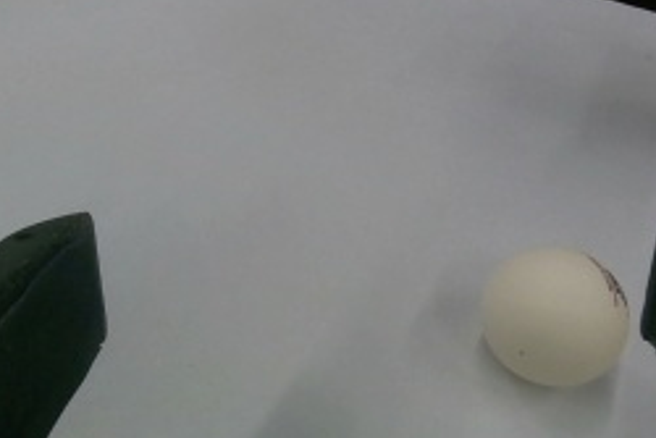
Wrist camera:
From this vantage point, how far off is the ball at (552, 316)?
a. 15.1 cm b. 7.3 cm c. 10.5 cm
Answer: a.
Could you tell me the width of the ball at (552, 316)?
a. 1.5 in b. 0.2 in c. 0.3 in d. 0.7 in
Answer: a.
